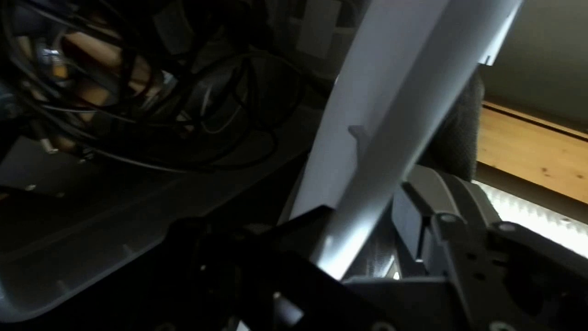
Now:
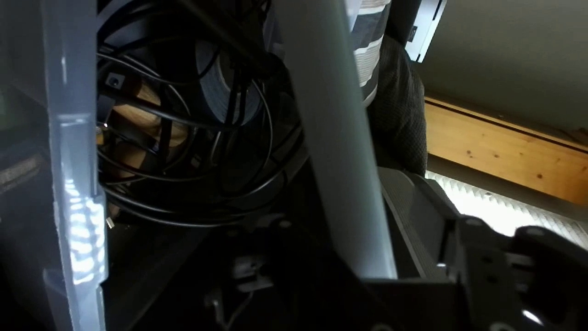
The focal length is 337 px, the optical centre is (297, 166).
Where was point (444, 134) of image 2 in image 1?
[515, 147]
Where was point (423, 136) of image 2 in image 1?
[473, 137]
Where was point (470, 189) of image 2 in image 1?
[543, 212]
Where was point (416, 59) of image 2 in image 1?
[485, 62]
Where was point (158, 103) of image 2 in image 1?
[114, 39]
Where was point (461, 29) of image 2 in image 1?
[544, 30]
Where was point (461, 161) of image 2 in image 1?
[534, 179]
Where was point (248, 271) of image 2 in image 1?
on the gripper
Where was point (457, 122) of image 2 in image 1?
[531, 135]
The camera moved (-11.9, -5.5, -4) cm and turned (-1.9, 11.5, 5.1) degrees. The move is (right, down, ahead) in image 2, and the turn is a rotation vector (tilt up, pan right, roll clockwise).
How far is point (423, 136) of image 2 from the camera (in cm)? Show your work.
Match in image 1: (473, 137)
Lens distortion: small
Without the rotation = (473, 137) rotated by (1.9, -11.5, -5.1) degrees = (391, 117)
Disparity in x = 391 - 423 = -32 px
Pixels from centre = 391 - 297 = 94 px
Depth = (focal length * move right - pixels from centre * move ahead) / disparity = (337 * (-11.9) - 94 * (-4)) / (-32) = (-4010.3 - (-376)) / (-32) = -3634.3 / (-32) = 113.6 cm
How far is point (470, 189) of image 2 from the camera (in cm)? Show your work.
Match in image 1: (543, 212)
Lens distortion: small
Without the rotation = (543, 212) rotated by (1.9, -11.5, -5.1) degrees = (453, 179)
Disparity in x = 453 - 470 = -17 px
Pixels from centre = 453 - 297 = 156 px
Depth = (focal length * move right - pixels from centre * move ahead) / disparity = (337 * (-11.9) - 156 * (-4)) / (-17) = (-4010.3 - (-624)) / (-17) = -3386.3 / (-17) = 199.2 cm
